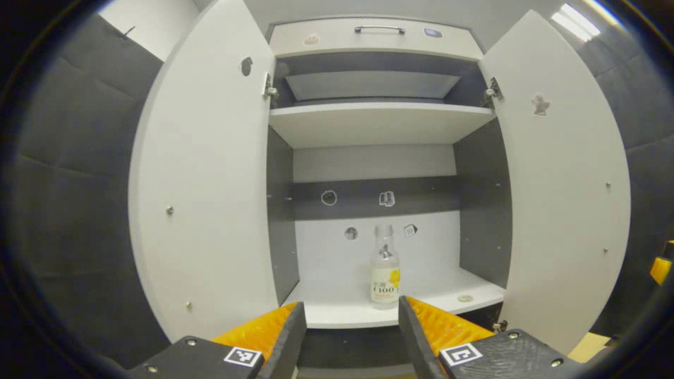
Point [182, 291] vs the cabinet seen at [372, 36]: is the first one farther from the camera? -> No.
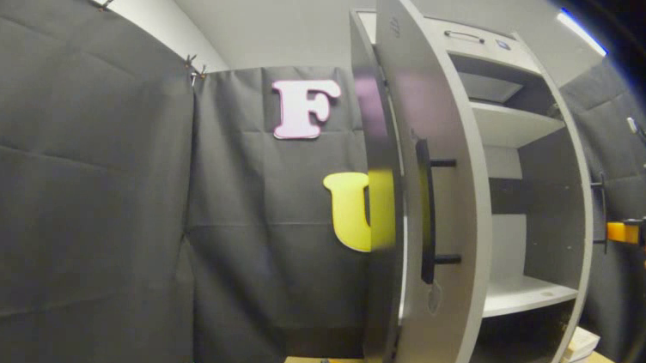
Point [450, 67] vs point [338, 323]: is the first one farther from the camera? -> No.
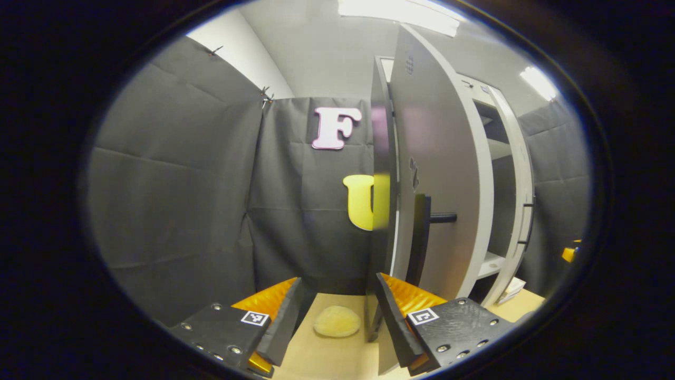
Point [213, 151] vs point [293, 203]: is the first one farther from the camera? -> No.
